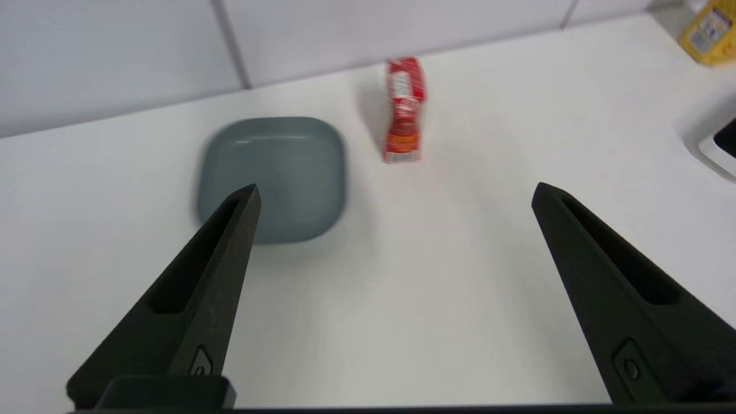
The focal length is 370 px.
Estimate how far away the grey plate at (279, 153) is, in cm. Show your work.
True size ≈ 14.3 cm
Edge pixels: (201, 180), (345, 180)
Size in pixels = 345 − 201 = 144 px
Depth = focal length × true size ÷ size in pixels = 370 × 14.3 ÷ 144 = 36.7 cm
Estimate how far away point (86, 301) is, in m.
0.311
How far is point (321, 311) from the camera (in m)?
0.312
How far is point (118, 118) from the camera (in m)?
0.411
